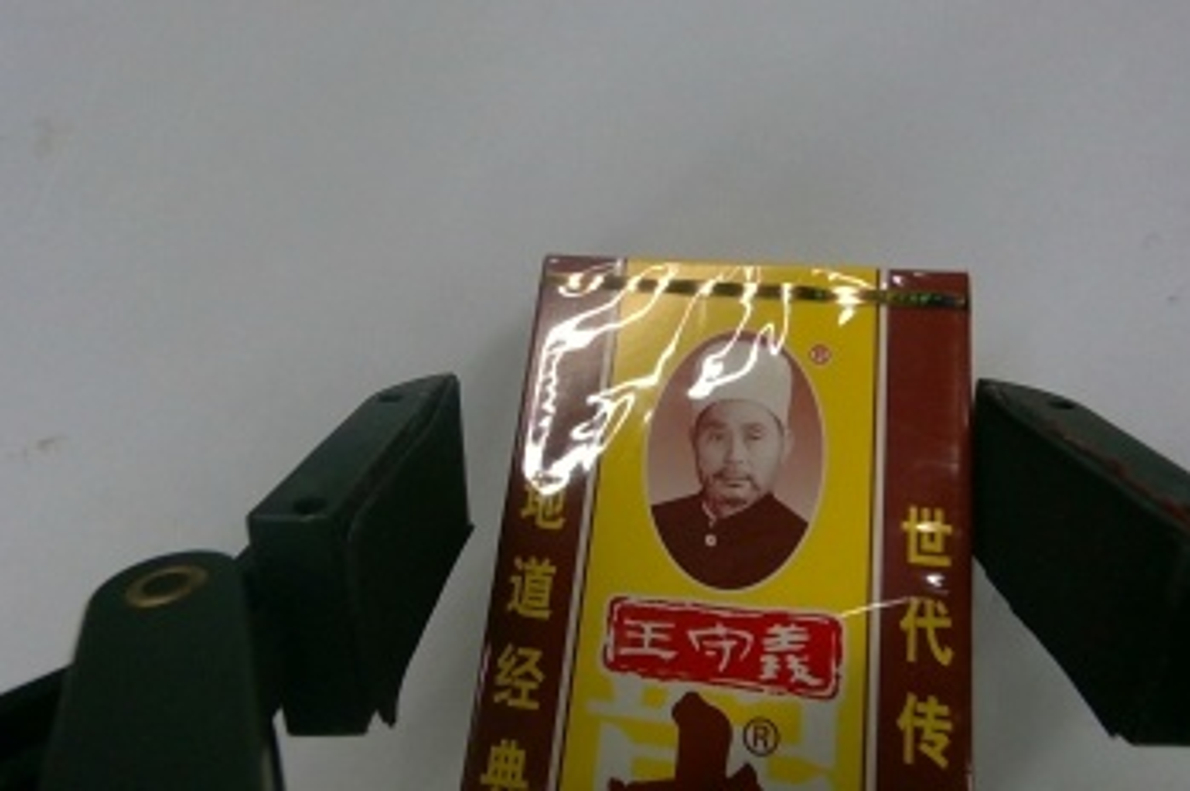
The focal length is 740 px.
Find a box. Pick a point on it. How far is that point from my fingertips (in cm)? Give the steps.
Where the fingertips would meet: at (704, 431), depth ≈ 11.4 cm
Box: at (727, 632), depth ≈ 9.0 cm
Forward = object depth − fingertip depth = 9.0 − 11.4 = -2.4 cm
Right of the fingertips ≈ 0.1 cm
Down from the fingertips ≈ 2.3 cm
Distance = √(forward² + right² + down²) = √((-2.4)² + 0.1² + 2.3²) = 3.3 cm
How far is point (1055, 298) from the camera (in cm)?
12.1
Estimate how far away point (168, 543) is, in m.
0.13
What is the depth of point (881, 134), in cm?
13.3
